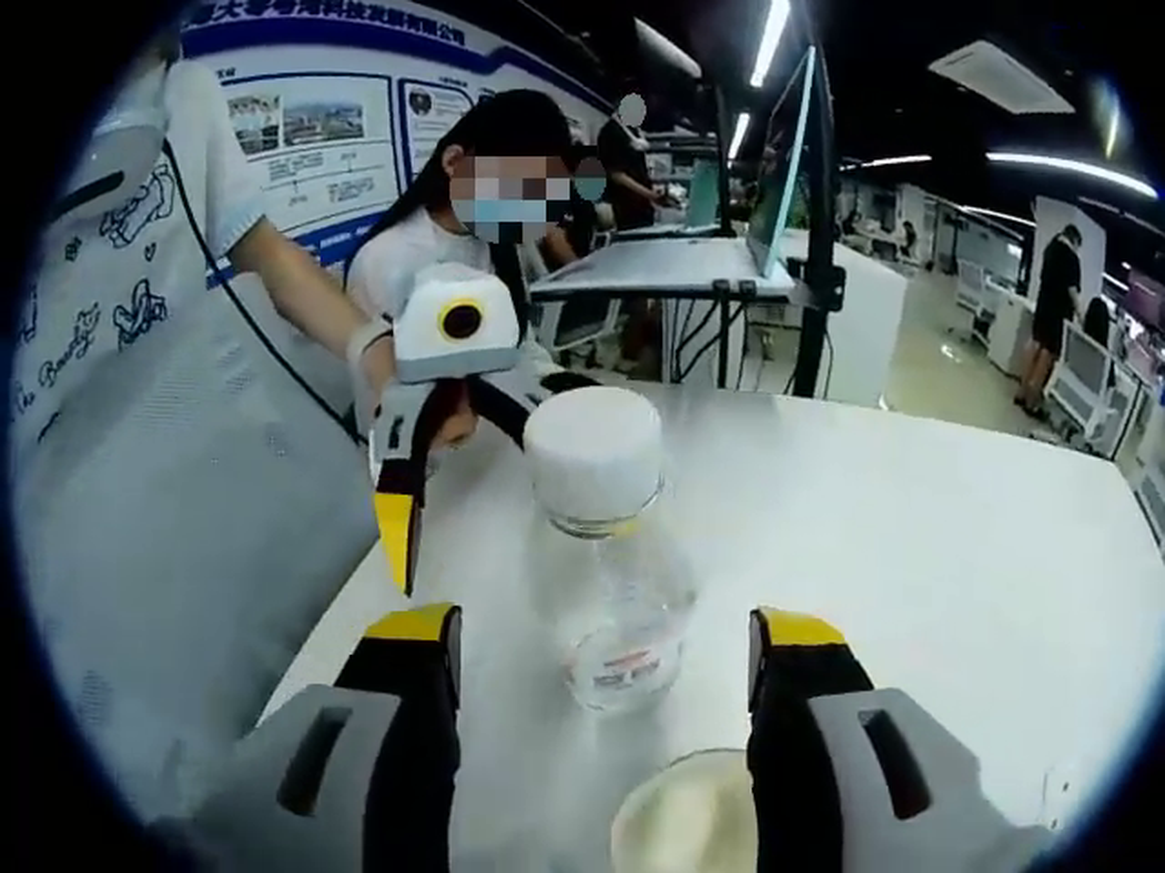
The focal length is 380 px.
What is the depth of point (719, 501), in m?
0.302
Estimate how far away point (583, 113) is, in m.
3.042
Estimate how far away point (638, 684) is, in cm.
12.6
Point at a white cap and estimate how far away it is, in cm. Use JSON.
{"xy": [592, 437], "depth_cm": 8.2}
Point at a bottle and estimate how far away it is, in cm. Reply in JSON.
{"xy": [612, 577], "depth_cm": 9.8}
